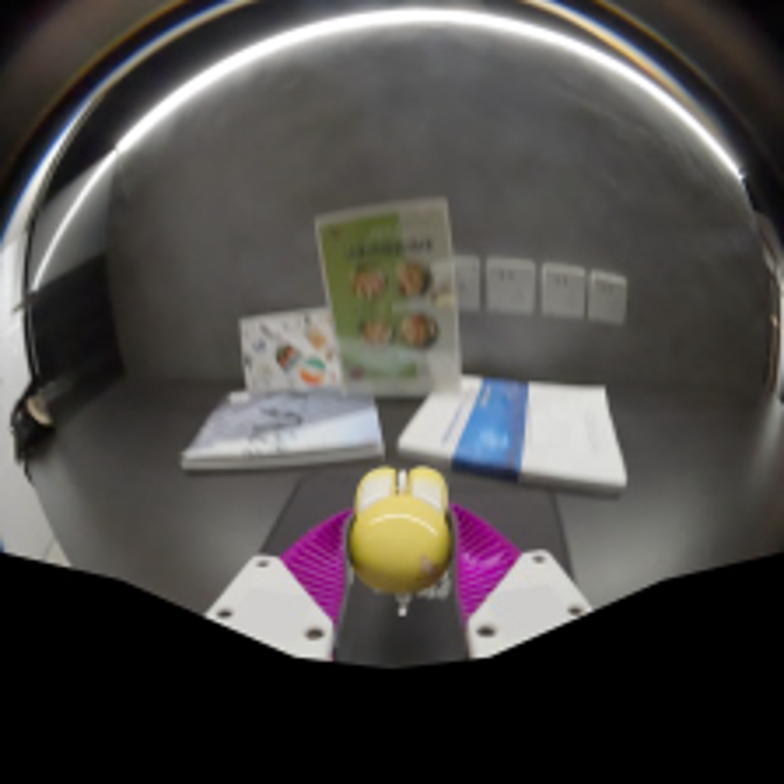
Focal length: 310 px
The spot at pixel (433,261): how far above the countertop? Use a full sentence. The spot at pixel (433,261) is 23.3 cm above the countertop.
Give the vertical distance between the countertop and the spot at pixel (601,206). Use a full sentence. The spot at pixel (601,206) is 37.3 cm above the countertop.
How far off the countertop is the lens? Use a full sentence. The lens's height over the countertop is 25.1 cm.
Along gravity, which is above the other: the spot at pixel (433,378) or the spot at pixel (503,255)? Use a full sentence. Of the spot at pixel (433,378) and the spot at pixel (503,255), the spot at pixel (503,255) is higher.
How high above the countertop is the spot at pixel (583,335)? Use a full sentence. Relative to the countertop, the height of the spot at pixel (583,335) is 11.1 cm.
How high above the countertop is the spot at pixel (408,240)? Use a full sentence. Measured up from the countertop, the spot at pixel (408,240) is at 26.7 cm.
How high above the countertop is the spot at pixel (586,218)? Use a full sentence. The spot at pixel (586,218) is 33.9 cm above the countertop.
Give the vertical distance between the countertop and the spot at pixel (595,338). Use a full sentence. The spot at pixel (595,338) is 10.7 cm above the countertop.
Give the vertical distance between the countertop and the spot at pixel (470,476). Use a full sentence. Measured up from the countertop, the spot at pixel (470,476) is at 0.0 cm.
